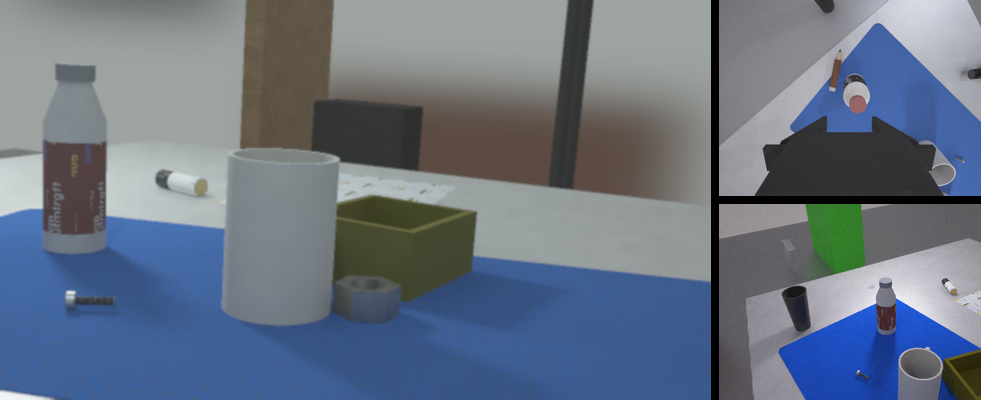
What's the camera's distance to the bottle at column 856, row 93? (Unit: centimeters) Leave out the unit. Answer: 30.0
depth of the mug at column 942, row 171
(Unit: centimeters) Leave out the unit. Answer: 45.4
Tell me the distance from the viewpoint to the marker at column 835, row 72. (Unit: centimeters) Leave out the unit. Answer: 41.3
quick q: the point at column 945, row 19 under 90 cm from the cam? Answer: yes
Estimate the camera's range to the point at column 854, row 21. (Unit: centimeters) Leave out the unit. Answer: 107.2
